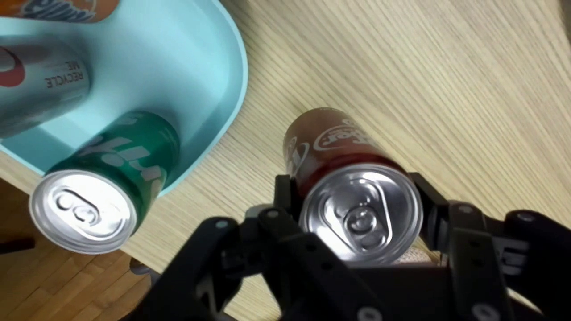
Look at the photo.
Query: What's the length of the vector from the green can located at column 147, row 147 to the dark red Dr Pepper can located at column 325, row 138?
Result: The vector from the green can located at column 147, row 147 to the dark red Dr Pepper can located at column 325, row 138 has a length of 12.8 centimeters.
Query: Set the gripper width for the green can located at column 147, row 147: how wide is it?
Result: A gripper closing on the green can located at column 147, row 147 needs an opening of about 5.3 centimeters.
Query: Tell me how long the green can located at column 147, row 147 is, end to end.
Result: Tip to tip, the green can located at column 147, row 147 measures about 11.7 centimeters.
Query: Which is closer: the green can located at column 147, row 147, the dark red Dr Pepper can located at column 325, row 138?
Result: Looking at the green can located at column 147, row 147 and the dark red Dr Pepper can located at column 325, row 138, what sits nearer the lens is the dark red Dr Pepper can.
